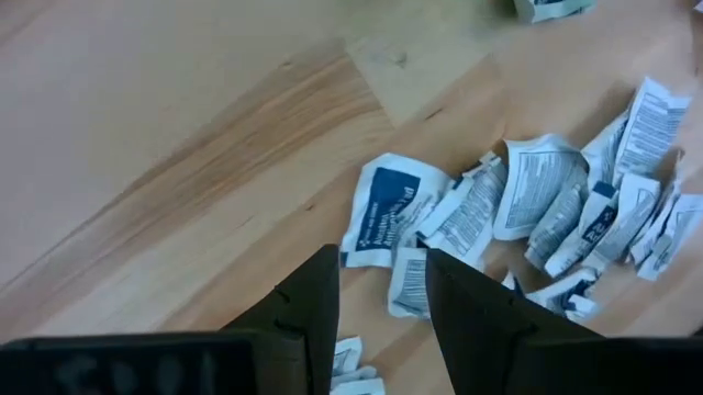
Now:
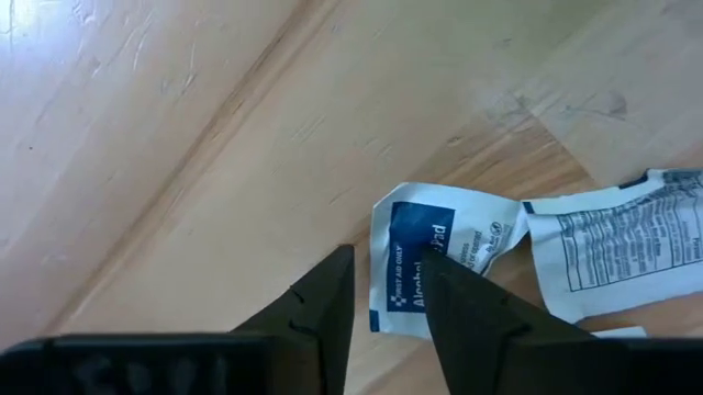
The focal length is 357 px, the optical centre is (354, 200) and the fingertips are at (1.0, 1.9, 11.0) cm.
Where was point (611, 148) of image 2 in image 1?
[396, 88]
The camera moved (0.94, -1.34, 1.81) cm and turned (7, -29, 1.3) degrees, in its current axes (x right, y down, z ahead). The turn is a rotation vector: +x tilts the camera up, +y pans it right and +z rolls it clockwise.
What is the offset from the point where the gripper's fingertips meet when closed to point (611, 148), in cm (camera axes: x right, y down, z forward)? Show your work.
Same point in image 1: (396, 88)
Lens distortion: small
Corrected for the turn = (396, 88) rotated by (-7, 29, -1.3) degrees = (602, 113)
Disparity in y = 113 - 148 = -35 px
Pixels from centre = 113 - 200 = -87 px
Depth = (focal length × move down - pixels from centre × move ahead) / disparity = (357 × (-1.34) - (-87) × 1.81) / (-35) = (-478.38 - (-157.47)) / (-35) = -320.91 / (-35) = 9.2 cm
Right of the camera = (x - centre x) × depth / focal length = (611 - 354) × 9.2 / 357 = 6.6 cm
Down from the camera = (y - centre y) × depth / focal length = (148 - 200) × 9.2 / 357 = -1.3 cm
From the fingertips = (right, down, depth) - fingertips = (6.6, -1.3, 9.2) - (1.0, 1.9, 11.0) = (5.6, -3.2, -1.8) cm
Is that point where the fingertips would close? no
